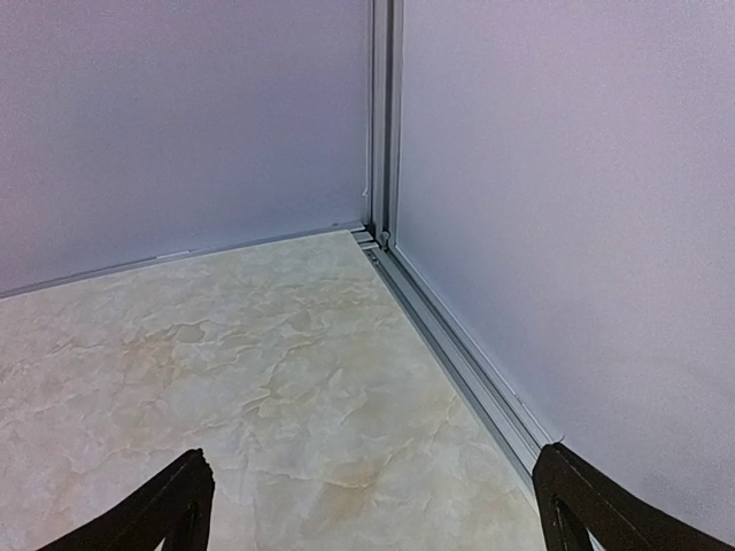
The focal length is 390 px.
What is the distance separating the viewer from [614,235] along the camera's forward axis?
19.0cm

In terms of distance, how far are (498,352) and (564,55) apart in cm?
23.2

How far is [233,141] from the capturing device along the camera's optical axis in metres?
0.41

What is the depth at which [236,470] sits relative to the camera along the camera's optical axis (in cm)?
20.8

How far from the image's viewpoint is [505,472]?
20.9 centimetres

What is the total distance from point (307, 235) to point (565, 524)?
434 mm

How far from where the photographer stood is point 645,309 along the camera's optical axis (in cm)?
17.4

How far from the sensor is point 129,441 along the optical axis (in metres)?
0.21

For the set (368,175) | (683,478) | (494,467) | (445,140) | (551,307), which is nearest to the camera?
(683,478)

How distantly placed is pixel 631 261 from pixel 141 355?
35.5 centimetres

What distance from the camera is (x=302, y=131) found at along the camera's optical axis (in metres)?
0.43

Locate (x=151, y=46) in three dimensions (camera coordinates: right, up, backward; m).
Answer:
(-0.227, 0.237, -0.316)

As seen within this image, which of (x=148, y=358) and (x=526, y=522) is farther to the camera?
(x=148, y=358)

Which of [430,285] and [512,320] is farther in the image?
[430,285]

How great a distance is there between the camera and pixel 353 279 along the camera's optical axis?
37.8 cm

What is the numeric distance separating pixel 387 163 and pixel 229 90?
0.21 metres

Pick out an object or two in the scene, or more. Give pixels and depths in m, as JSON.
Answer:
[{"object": "corner post", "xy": [383, 115], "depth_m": 0.438}]

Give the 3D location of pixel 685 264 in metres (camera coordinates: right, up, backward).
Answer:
(0.154, 0.005, -0.148)
